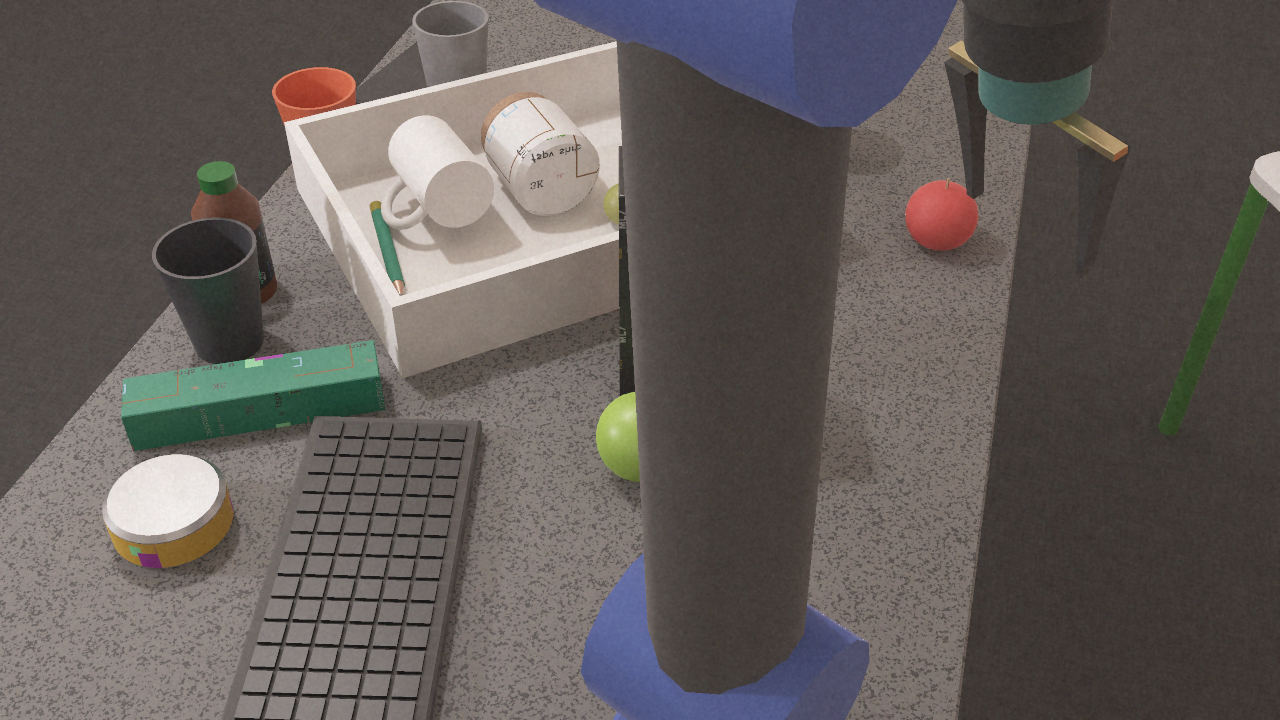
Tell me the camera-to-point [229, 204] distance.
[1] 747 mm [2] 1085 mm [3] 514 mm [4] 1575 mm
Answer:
2
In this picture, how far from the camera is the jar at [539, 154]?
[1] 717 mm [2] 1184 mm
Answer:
2
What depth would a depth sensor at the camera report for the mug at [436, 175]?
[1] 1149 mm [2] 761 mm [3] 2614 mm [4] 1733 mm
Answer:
1
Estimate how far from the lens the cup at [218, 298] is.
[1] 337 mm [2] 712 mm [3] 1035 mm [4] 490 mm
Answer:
3
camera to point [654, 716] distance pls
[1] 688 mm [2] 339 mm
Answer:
1
